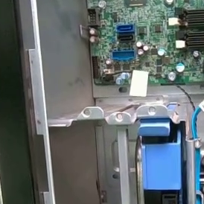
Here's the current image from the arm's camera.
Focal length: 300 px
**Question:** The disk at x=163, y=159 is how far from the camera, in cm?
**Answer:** 15.9 cm

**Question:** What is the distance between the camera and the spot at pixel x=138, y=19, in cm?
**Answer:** 29.8 cm

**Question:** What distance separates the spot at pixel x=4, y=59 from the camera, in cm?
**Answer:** 16.2 cm

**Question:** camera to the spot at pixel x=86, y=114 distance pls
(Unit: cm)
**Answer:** 16.9 cm

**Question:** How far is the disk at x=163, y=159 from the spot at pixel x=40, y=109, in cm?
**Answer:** 7.2 cm

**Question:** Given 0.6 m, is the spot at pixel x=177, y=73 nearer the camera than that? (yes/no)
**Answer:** Yes

